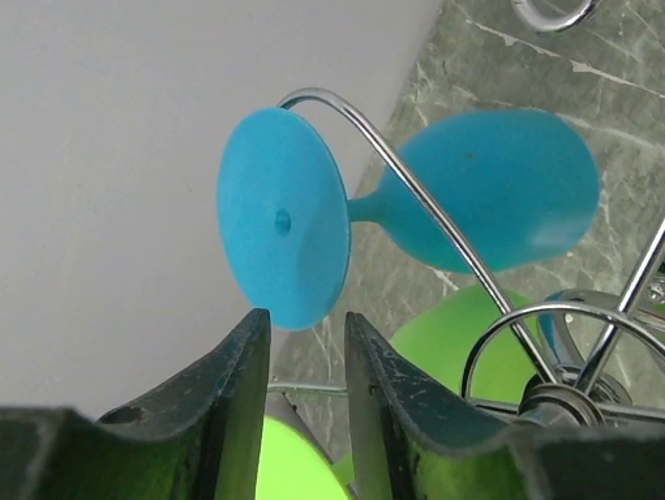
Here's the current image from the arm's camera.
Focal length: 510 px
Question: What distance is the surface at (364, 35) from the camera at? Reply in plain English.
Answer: In camera coordinates, the surface at (364, 35) has a depth of 19.3 inches.

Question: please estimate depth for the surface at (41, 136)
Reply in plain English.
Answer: Seen from the camera, the surface at (41, 136) lies at a depth of 14.4 inches.

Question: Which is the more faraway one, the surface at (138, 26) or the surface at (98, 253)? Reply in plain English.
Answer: Of the surface at (138, 26) and the surface at (98, 253), the one with the larger depth is the surface at (98, 253).

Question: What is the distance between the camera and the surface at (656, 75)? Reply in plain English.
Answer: Judging by eye, the surface at (656, 75) is 15.3 inches from the camera.

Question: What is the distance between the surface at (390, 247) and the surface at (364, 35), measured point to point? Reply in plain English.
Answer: Measured in 3D, the distance from the surface at (390, 247) to the surface at (364, 35) is 8.6 inches.

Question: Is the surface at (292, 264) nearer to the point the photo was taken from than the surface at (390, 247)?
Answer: Yes

